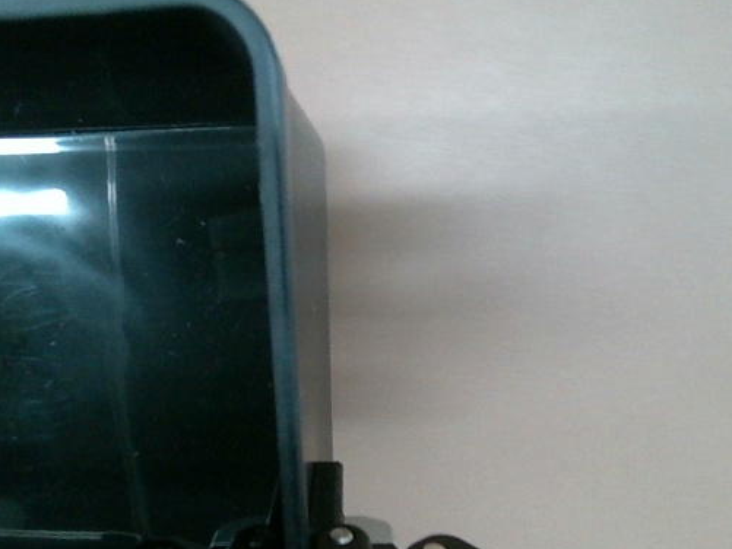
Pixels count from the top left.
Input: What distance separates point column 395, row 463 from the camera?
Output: Roughly 29.9 centimetres.
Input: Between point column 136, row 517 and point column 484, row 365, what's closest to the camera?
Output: Point column 136, row 517.
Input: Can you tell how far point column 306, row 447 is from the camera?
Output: Roughly 11.5 centimetres.
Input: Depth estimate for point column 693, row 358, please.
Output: Roughly 27.9 centimetres.
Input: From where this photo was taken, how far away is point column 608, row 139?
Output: Roughly 26.5 centimetres.
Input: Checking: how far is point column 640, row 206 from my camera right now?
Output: Roughly 26.9 centimetres.
